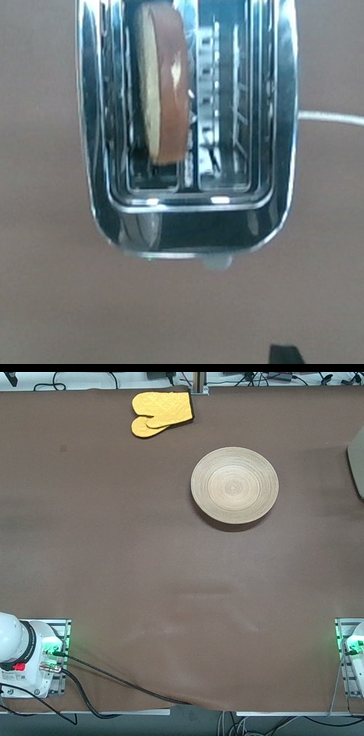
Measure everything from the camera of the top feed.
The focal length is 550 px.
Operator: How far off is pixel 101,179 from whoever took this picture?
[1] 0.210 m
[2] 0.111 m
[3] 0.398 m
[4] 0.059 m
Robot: 3
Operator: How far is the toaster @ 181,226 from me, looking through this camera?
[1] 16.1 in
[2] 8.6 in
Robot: 1
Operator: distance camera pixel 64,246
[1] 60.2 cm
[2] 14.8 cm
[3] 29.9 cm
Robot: 1
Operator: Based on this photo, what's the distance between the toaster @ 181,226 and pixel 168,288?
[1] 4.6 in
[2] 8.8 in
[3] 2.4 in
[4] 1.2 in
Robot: 2
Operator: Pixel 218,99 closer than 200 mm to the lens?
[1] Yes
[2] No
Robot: 2
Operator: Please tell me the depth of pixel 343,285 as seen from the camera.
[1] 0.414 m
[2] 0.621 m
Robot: 2
